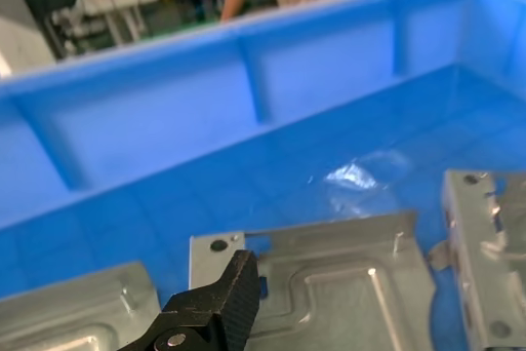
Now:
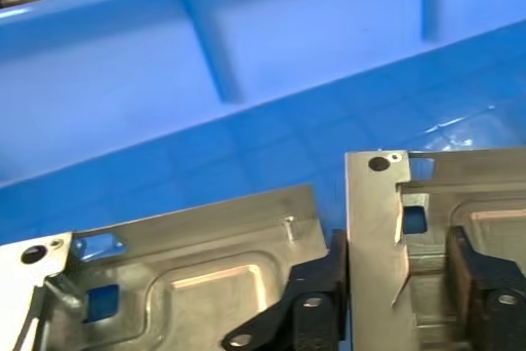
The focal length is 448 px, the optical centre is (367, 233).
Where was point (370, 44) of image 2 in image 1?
[209, 132]
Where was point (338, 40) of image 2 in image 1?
[178, 131]
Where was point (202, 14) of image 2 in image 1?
[41, 116]
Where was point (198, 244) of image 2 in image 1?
[37, 323]
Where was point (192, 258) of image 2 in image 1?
[30, 336]
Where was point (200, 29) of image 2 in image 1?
[40, 129]
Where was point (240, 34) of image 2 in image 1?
[80, 131]
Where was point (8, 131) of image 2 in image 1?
out of view
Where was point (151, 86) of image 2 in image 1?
out of view
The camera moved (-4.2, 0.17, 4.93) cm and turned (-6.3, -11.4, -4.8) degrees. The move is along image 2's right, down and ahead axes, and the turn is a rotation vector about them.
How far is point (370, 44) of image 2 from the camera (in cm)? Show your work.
Match in image 1: (209, 132)
Lens distortion: small
With the camera's turn undone = (209, 132) rotated by (6.3, 11.4, 4.8) degrees = (311, 76)
Parallax in x = 311 − 370 = -59 px
Pixels from centre = 311 − 367 = -56 px
Depth = (focal length × move right − pixels from centre × move ahead) / parallax = (448 × (-4.2) − (-56) × 4.93) / (-59) = (-1881.6 − (-276.08)) / (-59) = -1605.52 / (-59) = 27.2 cm
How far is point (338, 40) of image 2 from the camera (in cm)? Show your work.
Match in image 1: (178, 131)
Lens distortion: small
With the camera's turn undone = (178, 131) rotated by (6.3, 11.4, 4.8) degrees = (282, 74)
Parallax in x = 282 − 338 = -56 px
Pixels from centre = 282 − 367 = -85 px
Depth = (focal length × move right − pixels from centre × move ahead) / parallax = (448 × (-4.2) − (-85) × 4.93) / (-56) = (-1881.6 − (-419.05)) / (-56) = -1462.55 / (-56) = 26.1 cm
